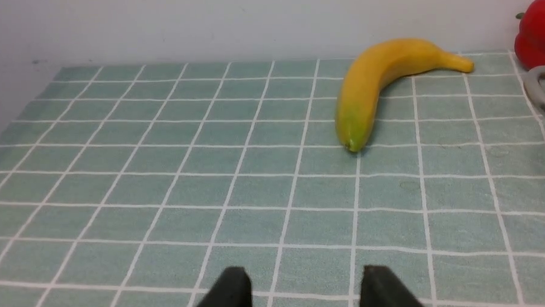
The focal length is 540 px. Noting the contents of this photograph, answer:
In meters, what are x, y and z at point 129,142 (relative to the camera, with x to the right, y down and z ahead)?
(-0.124, -0.010, 0.479)

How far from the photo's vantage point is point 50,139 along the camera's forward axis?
0.497m

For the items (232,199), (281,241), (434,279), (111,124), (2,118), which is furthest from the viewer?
(2,118)

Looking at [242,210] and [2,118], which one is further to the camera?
[2,118]

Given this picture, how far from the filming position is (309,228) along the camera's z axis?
36.3 centimetres

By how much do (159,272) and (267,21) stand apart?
308 millimetres

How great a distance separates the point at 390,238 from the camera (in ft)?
1.136

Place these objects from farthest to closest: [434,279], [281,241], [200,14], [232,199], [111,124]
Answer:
[200,14] → [111,124] → [232,199] → [281,241] → [434,279]

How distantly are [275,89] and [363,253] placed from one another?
0.763ft

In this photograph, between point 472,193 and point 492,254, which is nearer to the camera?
point 492,254

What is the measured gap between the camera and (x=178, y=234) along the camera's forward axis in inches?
14.79

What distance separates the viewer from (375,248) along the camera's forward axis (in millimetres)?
341

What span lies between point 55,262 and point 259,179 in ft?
0.499

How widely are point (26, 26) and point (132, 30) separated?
11.6 cm

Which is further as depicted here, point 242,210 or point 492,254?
point 242,210

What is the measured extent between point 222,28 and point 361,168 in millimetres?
248

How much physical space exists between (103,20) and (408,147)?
13.91 inches

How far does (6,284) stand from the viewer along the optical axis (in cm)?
35.7

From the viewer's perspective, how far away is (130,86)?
0.564 metres

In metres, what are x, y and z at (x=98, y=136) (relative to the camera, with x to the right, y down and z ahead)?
(-0.155, -0.015, 0.492)

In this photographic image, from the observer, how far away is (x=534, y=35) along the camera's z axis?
47.5 centimetres

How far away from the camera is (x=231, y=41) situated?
58.1cm

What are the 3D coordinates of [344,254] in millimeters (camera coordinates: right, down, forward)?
(46, 63, 340)
